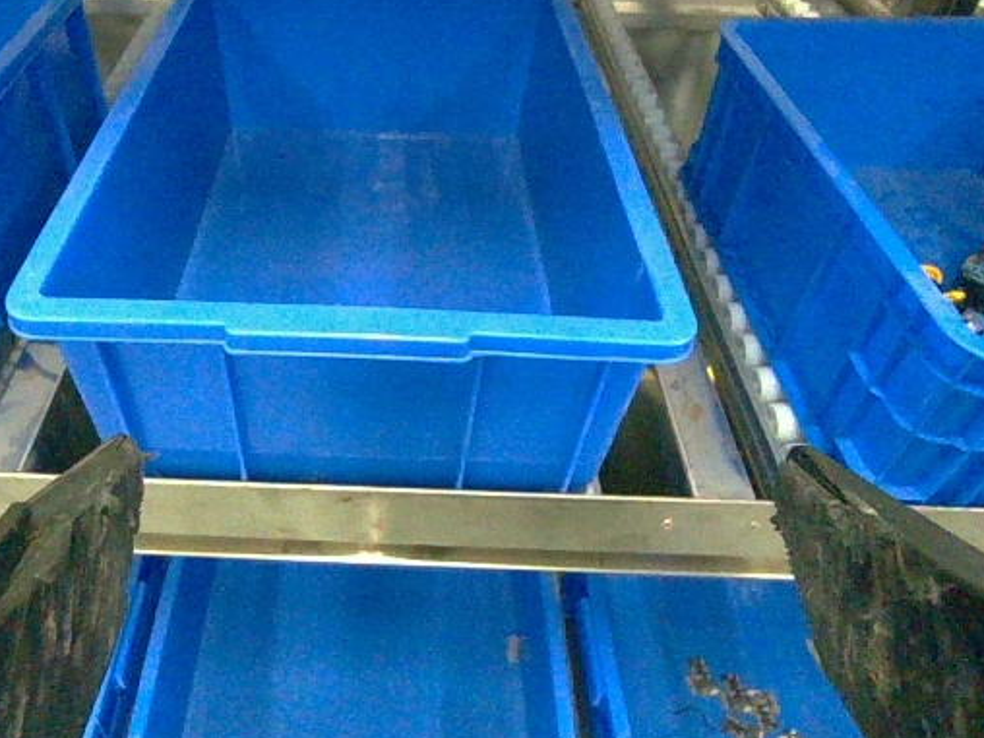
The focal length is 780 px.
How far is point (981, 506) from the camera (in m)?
0.47
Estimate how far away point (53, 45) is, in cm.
66.0
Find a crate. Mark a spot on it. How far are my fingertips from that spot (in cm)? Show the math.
Where the fingertips would meet: at (446, 457), depth ≈ 10.2 cm
Crate: at (351, 245), depth ≈ 69.4 cm
Forward = object depth − fingertip depth = 69.4 − 10.2 = 59.2 cm
Right of the fingertips ≈ -3.3 cm
Down from the fingertips ≈ -6.5 cm
Distance = √(forward² + right² + down²) = √(59.2² + (-3.3)² + (-6.5)²) = 59.6 cm
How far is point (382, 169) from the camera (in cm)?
80.4
